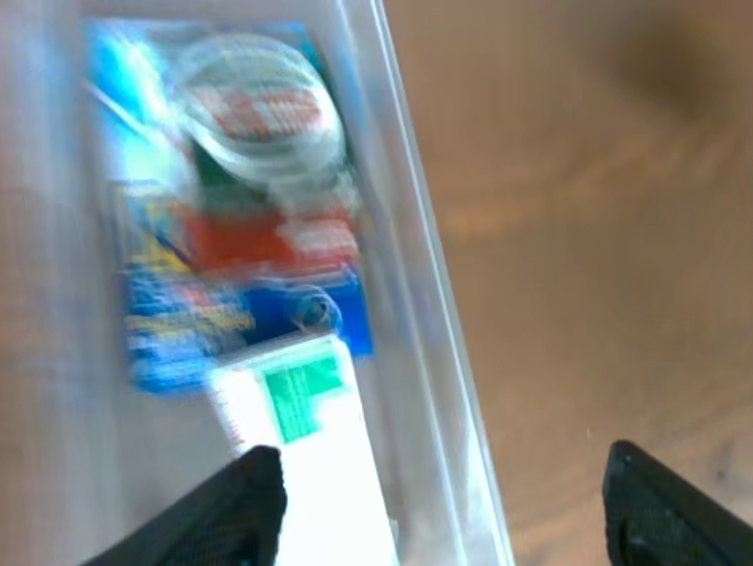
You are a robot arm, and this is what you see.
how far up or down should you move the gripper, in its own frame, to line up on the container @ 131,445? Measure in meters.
Down by 0.093 m.
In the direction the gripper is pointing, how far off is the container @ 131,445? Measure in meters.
0.105 m.
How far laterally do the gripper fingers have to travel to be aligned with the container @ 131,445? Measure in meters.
Left by 0.134 m.
